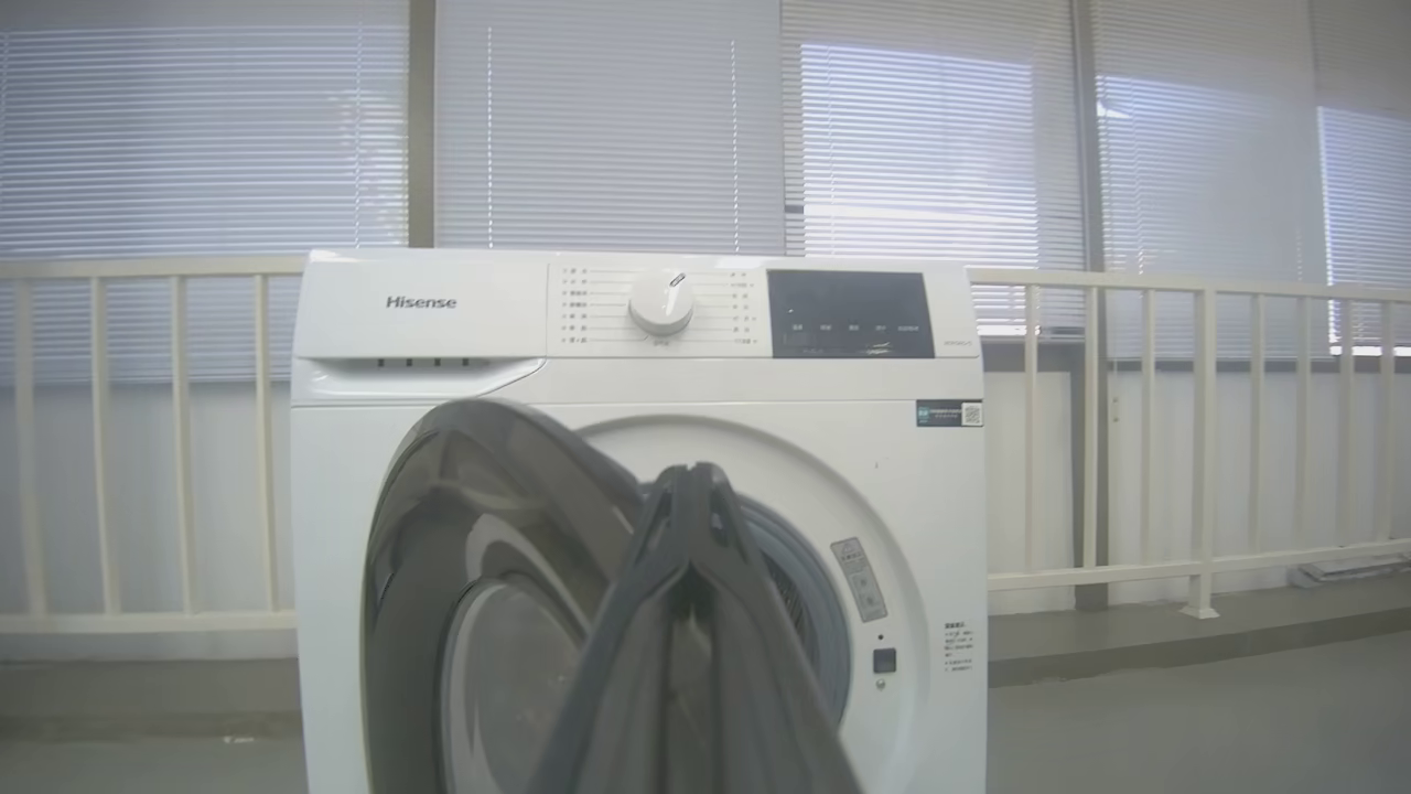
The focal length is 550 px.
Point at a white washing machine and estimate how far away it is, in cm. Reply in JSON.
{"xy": [776, 367], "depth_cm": 46.9}
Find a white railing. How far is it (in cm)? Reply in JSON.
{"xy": [1203, 564], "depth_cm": 138.5}
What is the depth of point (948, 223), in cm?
133.0
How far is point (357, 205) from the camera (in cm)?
117.8
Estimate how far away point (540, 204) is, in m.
1.221
